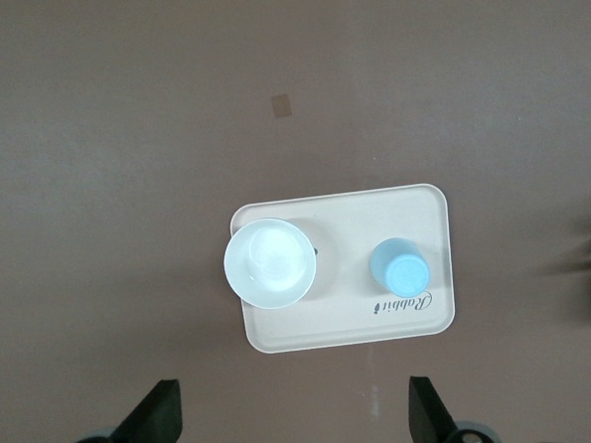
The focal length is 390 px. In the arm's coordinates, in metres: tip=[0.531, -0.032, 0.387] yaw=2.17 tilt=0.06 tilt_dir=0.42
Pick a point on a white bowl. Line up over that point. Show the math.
White bowl: pixel (270, 254)
Going straight down, the gripper lands at: (316, 242)
Offset right in the image ~ -0.064 m
Offset up in the image ~ -0.012 m
Image right, in the arm's axes = (cos(yaw), sin(yaw)) = (cos(2.17), sin(2.17)) = (-0.564, 0.826)
Image up, in the arm's axes = (-sin(yaw), cos(yaw)) = (-0.826, -0.564)
Move = offset right * image right + offset up * image up = -0.064 * (-0.564, 0.826) + (-0.012) * (-0.826, -0.564) = (0.046, -0.046) m
Goal = tip + move = (0.531, -0.032) + (0.046, -0.046) = (0.577, -0.078) m
Length of the move = sqrt(0.046**2 + (-0.046)**2) = 0.065 m
Lined up to begin with (within 0.02 m)? 0.065 >= 0.02, so no
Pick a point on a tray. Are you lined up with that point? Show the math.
Tray: pixel (345, 309)
Going straight down, the gripper lands at: (316, 242)
Offset right in the image ~ 0.039 m
Offset up in the image ~ -0.099 m
Image right, in the arm's axes = (cos(yaw), sin(yaw)) = (cos(2.17), sin(2.17)) = (-0.564, 0.826)
Image up, in the arm's axes = (-sin(yaw), cos(yaw)) = (-0.826, -0.564)
Move = offset right * image right + offset up * image up = 0.039 * (-0.564, 0.826) + (-0.099) * (-0.826, -0.564) = (0.060, 0.088) m
Goal = tip + move = (0.531, -0.032) + (0.060, 0.088) = (0.591, 0.056) m
Length of the move = sqrt(0.060**2 + 0.088**2) = 0.107 m
Lined up (within 0.02 m)? 0.107 >= 0.02, so no
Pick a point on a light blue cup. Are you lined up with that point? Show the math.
Light blue cup: pixel (398, 265)
Going straight down, the gripper lands at: (316, 242)
Offset right in the image ~ 0.100 m
Offset up in the image ~ -0.016 m
Image right, in the arm's axes = (cos(yaw), sin(yaw)) = (cos(2.17), sin(2.17)) = (-0.564, 0.826)
Image up, in the arm's axes = (-sin(yaw), cos(yaw)) = (-0.826, -0.564)
Move = offset right * image right + offset up * image up = 0.100 * (-0.564, 0.826) + (-0.016) * (-0.826, -0.564) = (-0.043, 0.092) m
Goal = tip + move = (0.531, -0.032) + (-0.043, 0.092) = (0.488, 0.060) m
Length of the move = sqrt((-0.043)**2 + 0.092**2) = 0.102 m
Lined up (within 0.02 m)? 0.102 >= 0.02, so no
